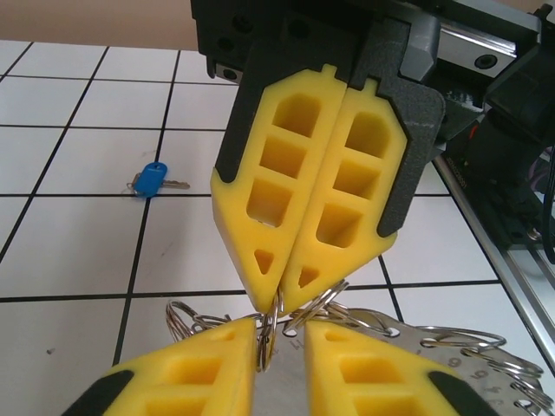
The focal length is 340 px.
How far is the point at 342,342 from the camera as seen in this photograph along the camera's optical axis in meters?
0.076

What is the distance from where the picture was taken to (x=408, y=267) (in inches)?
11.39

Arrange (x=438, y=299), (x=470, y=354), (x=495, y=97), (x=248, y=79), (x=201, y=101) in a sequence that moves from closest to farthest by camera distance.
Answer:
(x=248, y=79) < (x=470, y=354) < (x=438, y=299) < (x=495, y=97) < (x=201, y=101)

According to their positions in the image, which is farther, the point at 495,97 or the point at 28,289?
the point at 495,97

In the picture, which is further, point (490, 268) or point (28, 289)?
point (490, 268)

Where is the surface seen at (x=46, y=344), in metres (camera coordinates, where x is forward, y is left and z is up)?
(0.222, 0.150, -0.088)

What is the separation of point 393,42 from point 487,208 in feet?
1.002

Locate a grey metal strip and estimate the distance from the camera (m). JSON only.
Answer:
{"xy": [460, 347], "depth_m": 0.241}

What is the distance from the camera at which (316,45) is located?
89mm

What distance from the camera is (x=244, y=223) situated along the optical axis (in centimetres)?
8.8

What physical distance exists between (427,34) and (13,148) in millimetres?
388

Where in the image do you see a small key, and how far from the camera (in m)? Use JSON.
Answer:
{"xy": [152, 181], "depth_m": 0.318}

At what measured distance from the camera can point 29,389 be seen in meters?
0.204

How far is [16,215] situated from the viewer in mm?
285

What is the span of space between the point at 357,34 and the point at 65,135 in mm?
361

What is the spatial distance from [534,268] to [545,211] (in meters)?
0.054

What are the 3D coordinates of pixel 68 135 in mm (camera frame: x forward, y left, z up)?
(357, 217, 78)

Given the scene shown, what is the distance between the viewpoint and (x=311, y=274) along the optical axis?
92 millimetres

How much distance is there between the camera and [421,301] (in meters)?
0.269
